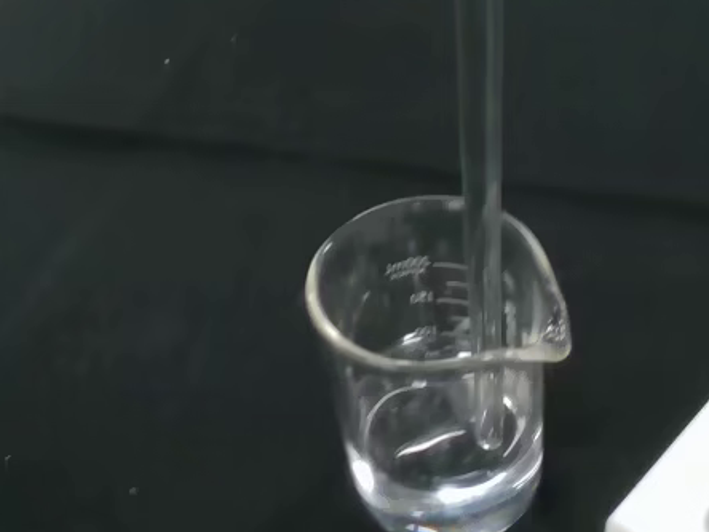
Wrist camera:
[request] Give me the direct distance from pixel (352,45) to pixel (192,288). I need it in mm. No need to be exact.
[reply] Looks like 189 mm.
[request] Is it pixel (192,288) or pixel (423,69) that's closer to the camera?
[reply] Pixel (192,288), by the look of it.
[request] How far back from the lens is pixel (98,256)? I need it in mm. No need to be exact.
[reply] About 437 mm from the camera.
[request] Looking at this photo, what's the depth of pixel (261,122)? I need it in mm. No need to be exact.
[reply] 494 mm from the camera.
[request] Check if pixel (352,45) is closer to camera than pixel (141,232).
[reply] No
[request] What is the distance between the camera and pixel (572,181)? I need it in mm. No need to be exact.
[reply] Maybe 437 mm.
